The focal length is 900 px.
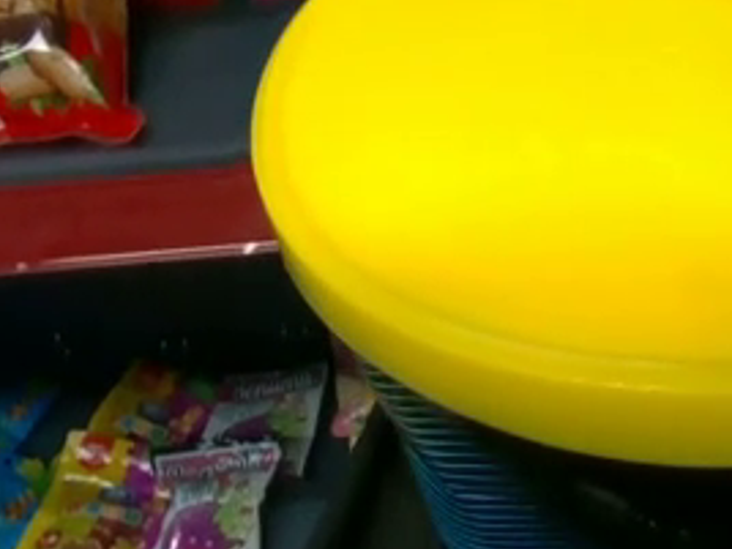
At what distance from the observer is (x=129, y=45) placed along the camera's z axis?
1.735 feet

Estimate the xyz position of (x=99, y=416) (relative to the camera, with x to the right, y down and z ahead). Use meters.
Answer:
(-0.240, 0.136, 0.881)

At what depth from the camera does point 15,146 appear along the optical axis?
0.47m

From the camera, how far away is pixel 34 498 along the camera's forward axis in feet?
2.78

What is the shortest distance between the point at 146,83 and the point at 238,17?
0.08m

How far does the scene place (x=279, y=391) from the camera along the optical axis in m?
0.86

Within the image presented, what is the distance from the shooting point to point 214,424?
33.45 inches

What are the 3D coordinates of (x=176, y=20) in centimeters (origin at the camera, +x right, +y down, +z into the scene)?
(-10.1, -14.1, 55.0)

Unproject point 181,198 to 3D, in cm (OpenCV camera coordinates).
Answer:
(-7.8, -3.2, 42.5)

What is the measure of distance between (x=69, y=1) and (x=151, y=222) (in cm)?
11.5

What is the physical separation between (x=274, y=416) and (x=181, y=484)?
104mm

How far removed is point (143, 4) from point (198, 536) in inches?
15.96

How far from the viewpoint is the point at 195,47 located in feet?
1.69

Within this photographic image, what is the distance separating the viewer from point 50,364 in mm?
959

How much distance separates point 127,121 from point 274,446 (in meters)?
0.41

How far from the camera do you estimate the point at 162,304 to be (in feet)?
2.94

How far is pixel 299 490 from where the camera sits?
2.549ft
